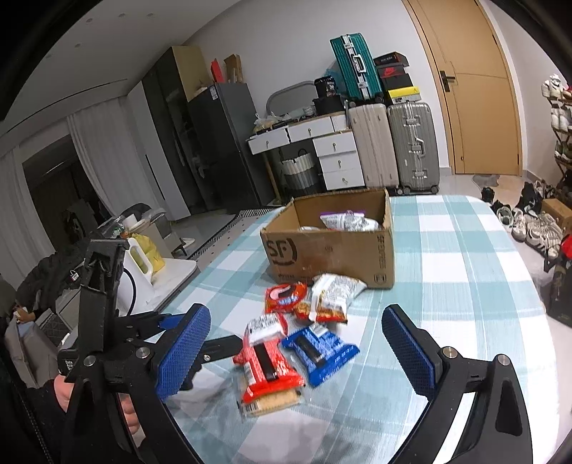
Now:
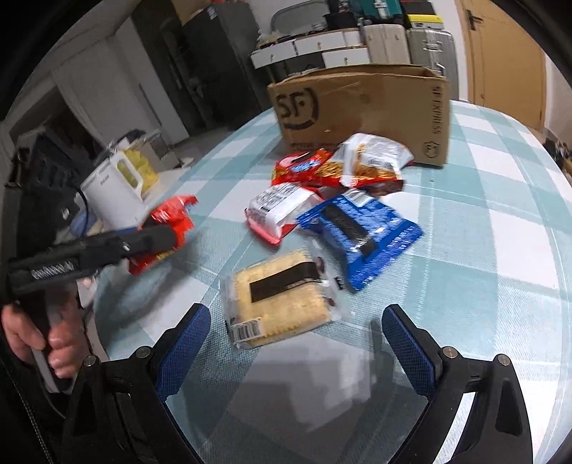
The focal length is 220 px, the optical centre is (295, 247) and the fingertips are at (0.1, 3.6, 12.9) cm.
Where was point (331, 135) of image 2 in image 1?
[306, 271]
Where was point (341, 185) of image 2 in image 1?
[309, 319]
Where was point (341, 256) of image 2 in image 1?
[305, 367]
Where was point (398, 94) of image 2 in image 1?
[352, 244]
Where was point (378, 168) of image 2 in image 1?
[332, 309]
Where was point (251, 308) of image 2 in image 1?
[252, 394]
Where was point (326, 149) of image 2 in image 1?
[303, 282]
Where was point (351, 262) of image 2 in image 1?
[310, 372]
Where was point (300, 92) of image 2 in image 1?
[283, 241]
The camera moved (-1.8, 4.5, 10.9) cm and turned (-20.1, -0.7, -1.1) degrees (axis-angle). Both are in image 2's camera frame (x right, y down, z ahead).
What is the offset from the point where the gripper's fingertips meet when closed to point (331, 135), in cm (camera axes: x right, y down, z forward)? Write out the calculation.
Match in image 1: (306, 271)
Lens distortion: too large to triangulate
Estimated depth ≈ 22.2 cm
Right of the camera ≈ 4.0 cm
Down from the camera ≈ -12.6 cm
From the fingertips = (right, down, depth) − fingertips = (4.0, -12.6, 22.2) − (0.1, 3.6, 12.9) = (3.9, -16.2, 9.3) cm
Between the fingers? no
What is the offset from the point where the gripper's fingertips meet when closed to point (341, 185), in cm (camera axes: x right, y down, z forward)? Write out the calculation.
Match in image 1: (309, 319)
Lens distortion: too large to triangulate
Estimated depth ≈ 17.5 cm
Right of the camera ≈ 3.8 cm
Down from the camera ≈ -5.1 cm
From the fingertips = (right, down, depth) − fingertips = (3.8, -5.1, 17.5) − (0.1, 3.6, 12.9) = (3.7, -8.7, 4.6) cm
Between the fingers? no
